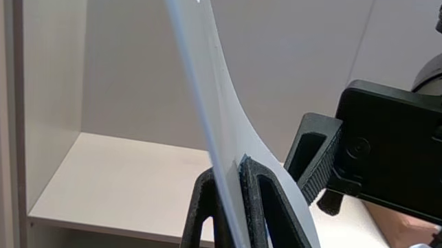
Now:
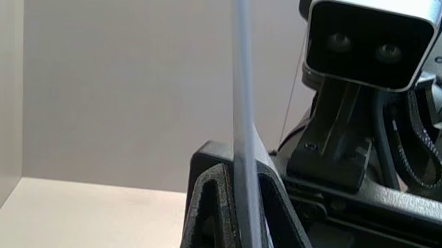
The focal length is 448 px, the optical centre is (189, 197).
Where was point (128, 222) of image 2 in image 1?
[182, 182]
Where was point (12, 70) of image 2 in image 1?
[77, 25]
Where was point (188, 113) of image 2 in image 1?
[247, 74]
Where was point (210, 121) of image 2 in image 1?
[269, 84]
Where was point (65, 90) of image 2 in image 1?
[126, 47]
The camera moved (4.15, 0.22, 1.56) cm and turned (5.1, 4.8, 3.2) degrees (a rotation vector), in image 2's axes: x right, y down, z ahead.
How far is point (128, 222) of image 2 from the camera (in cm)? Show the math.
Same point in image 1: (182, 182)
Lens distortion: small
With the camera's turn undone = (182, 182) rotated by (-5.1, -4.8, -3.2) degrees = (145, 223)
Disparity in x = 145 - 128 = 17 px
Pixels from centre = 145 - 189 = -44 px
Depth = (focal length × move right - pixels from centre × move ahead) / disparity = (448 × 4.15 - (-44) × 1.56) / 17 = (1859.2 - (-68.64)) / 17 = 1927.84 / 17 = 113.4 cm
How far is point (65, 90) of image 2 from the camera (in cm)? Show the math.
Same point in image 1: (126, 47)
Lens distortion: small
With the camera's turn undone = (126, 47) rotated by (-5.1, -4.8, -3.2) degrees = (82, 93)
Disparity in x = 82 - 65 = 17 px
Pixels from centre = 82 - 189 = -107 px
Depth = (focal length × move right - pixels from centre × move ahead) / disparity = (448 × 4.15 - (-107) × 1.56) / 17 = (1859.2 - (-166.92)) / 17 = 2026.12 / 17 = 119.2 cm
